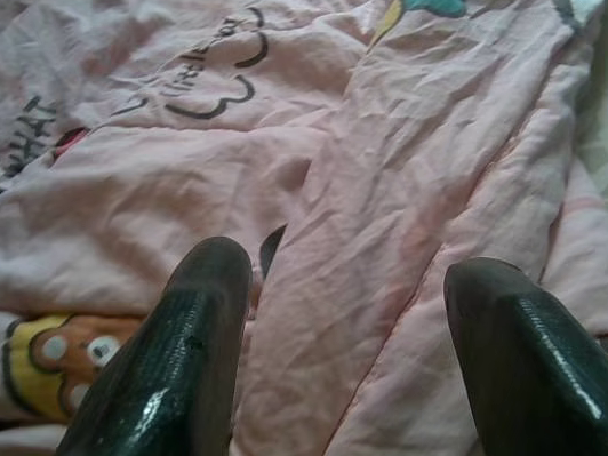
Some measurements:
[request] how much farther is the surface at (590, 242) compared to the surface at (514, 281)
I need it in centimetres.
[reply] 12.6 centimetres.
